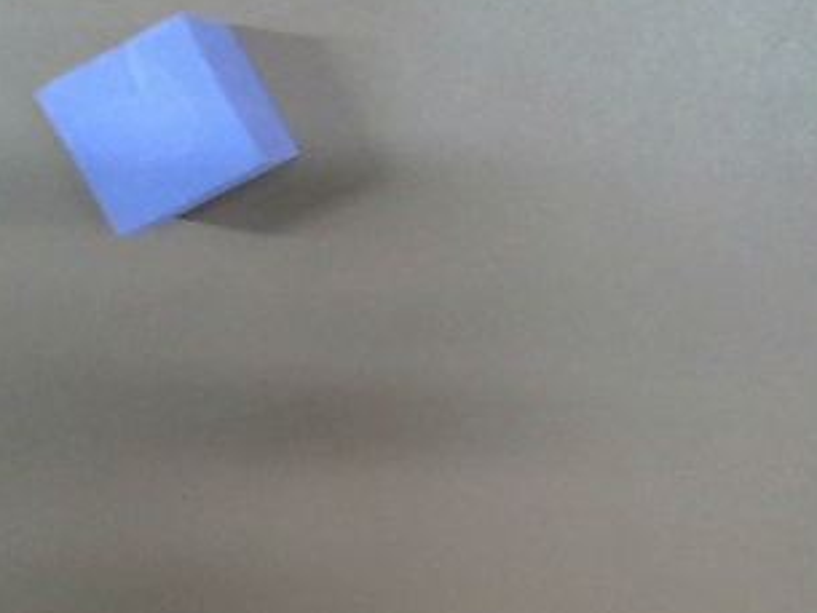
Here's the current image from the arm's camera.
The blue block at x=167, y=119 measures 7.5 centimeters across.
